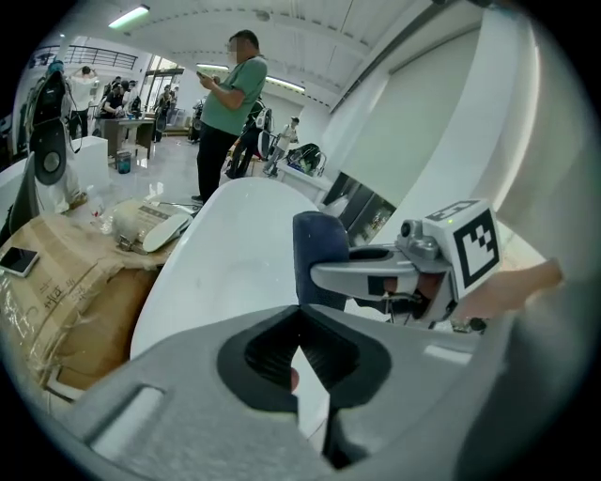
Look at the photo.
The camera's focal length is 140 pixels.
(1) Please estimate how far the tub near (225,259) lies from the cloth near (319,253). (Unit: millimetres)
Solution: 895 millimetres.
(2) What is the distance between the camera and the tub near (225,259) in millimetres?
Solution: 870 millimetres.
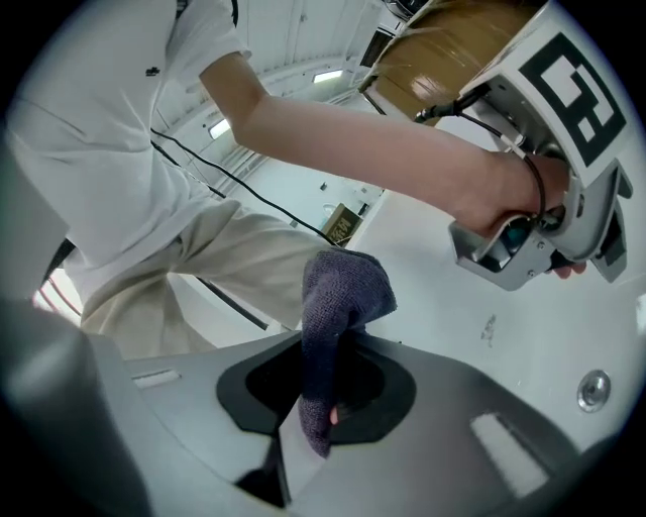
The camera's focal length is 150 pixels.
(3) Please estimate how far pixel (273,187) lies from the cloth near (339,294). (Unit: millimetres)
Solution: 3675 millimetres.
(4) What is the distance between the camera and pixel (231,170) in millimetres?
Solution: 2862 millimetres.
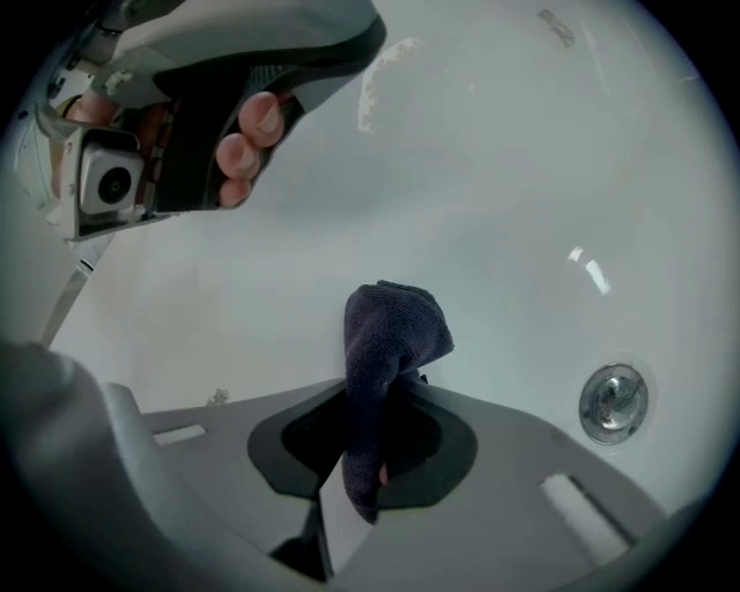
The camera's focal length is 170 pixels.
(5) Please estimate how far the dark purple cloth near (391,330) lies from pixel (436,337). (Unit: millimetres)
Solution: 28 millimetres.
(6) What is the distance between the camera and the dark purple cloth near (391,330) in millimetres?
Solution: 83 millimetres.
